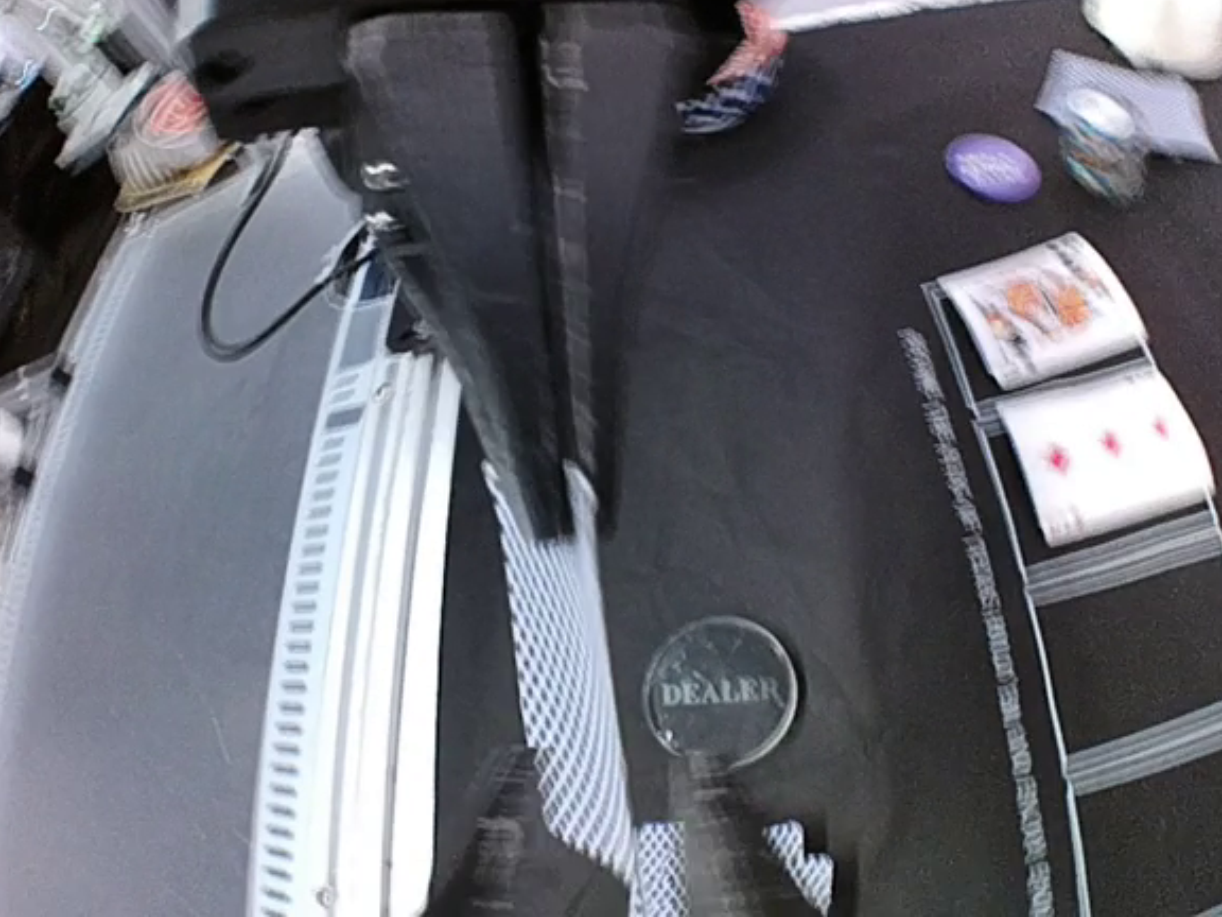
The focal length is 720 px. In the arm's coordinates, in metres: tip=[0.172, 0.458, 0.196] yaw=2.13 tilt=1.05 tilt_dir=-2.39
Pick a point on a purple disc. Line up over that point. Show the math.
Purple disc: at (989, 164)
Spot straight below the gripper: (771, 796)
Offset right in the image ~ 0.167 m
Offset up in the image ~ 0.286 m
Image right, in the arm's axes = (cos(yaw), sin(yaw)) = (cos(2.13), sin(2.13)) = (-0.531, 0.848)
Image up, in the arm's axes = (-sin(yaw), cos(yaw)) = (-0.848, -0.531)
Move = offset right * image right + offset up * image up = 0.167 * (-0.531, 0.848) + 0.286 * (-0.848, -0.531) = (-0.331, -0.010) m
New position = tip + move = (0.172, 0.458) + (-0.331, -0.010) = (-0.159, 0.448) m
Distance to move = sqrt((-0.331)**2 + (-0.010)**2) = 0.331 m
Lined up before the move (within 0.02 m)? 0.331 >= 0.02, so no
